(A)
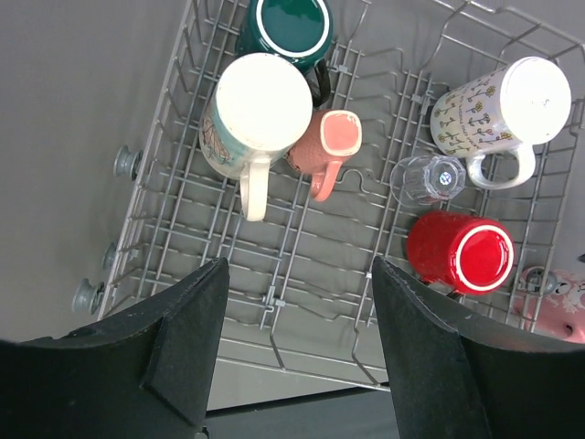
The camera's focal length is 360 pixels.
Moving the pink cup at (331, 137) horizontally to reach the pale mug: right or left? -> Right
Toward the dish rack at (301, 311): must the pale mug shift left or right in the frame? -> Left
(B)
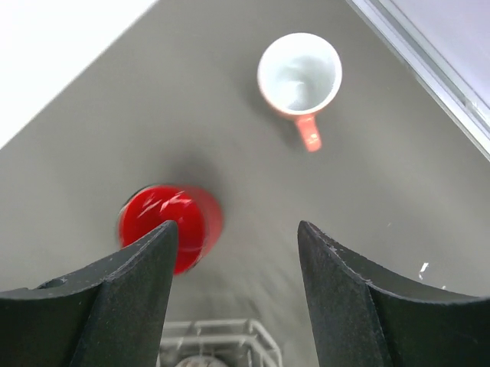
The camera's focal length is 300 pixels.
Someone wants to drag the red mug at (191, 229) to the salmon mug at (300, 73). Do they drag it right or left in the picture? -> Right
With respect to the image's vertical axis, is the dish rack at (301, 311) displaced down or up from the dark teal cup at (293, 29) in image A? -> Down
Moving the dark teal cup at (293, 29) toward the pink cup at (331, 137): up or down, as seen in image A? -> Down
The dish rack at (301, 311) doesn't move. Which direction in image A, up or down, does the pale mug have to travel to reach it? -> Down
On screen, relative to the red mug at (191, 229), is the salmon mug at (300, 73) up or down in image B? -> Up
